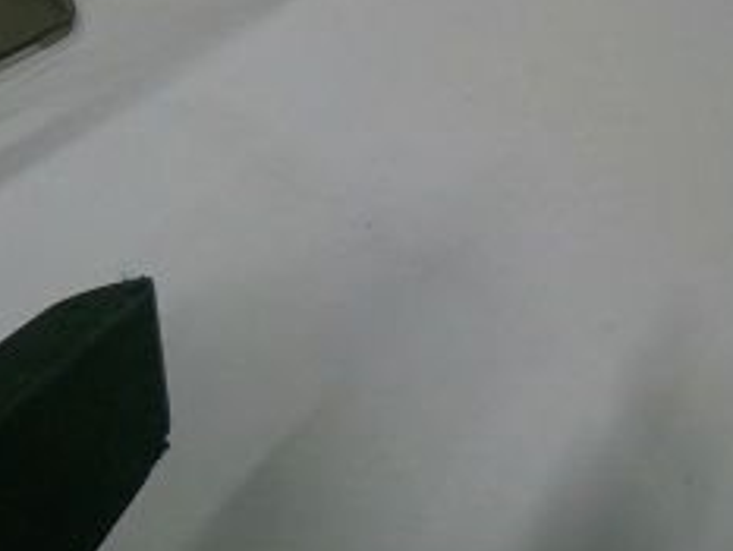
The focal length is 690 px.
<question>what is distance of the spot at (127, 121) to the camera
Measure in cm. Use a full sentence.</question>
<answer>The distance between the lens and the spot at (127, 121) is 16.7 centimetres.</answer>
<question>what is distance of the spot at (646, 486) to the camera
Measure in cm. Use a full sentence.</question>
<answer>The distance between the lens and the spot at (646, 486) is 12.1 centimetres.</answer>
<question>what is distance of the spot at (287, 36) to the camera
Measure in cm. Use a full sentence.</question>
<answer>The distance between the lens and the spot at (287, 36) is 18.8 centimetres.</answer>
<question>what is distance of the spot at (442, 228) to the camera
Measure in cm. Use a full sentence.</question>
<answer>The distance between the lens and the spot at (442, 228) is 15.3 centimetres.</answer>
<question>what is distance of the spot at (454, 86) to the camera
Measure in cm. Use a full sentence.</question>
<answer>The distance between the lens and the spot at (454, 86) is 18.0 centimetres.</answer>
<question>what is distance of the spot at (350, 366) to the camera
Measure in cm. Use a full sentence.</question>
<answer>The distance between the lens and the spot at (350, 366) is 13.3 centimetres.</answer>
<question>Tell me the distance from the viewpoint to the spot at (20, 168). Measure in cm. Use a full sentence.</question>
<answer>The camera is separated from the spot at (20, 168) by 15.7 centimetres.</answer>
